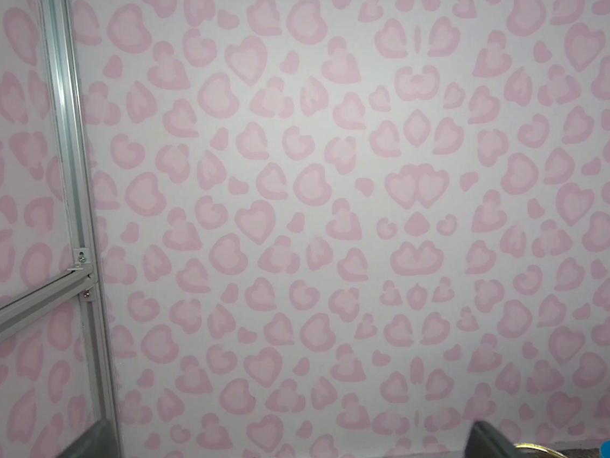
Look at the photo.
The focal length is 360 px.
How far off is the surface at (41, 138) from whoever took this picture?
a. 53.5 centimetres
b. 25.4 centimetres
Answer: a. 53.5 centimetres
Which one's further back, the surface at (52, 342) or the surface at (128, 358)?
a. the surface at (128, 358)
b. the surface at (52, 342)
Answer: a. the surface at (128, 358)
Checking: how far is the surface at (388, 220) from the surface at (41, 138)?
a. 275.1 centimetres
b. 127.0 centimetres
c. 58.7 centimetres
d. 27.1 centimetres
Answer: c. 58.7 centimetres
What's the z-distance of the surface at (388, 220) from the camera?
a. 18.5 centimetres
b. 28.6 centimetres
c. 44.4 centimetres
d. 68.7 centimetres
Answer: d. 68.7 centimetres
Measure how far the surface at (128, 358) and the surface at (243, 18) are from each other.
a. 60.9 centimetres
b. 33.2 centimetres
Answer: a. 60.9 centimetres
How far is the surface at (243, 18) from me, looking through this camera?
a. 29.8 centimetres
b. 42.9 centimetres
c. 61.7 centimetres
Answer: c. 61.7 centimetres
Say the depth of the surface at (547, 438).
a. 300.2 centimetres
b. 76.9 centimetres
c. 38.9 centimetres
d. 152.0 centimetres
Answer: b. 76.9 centimetres
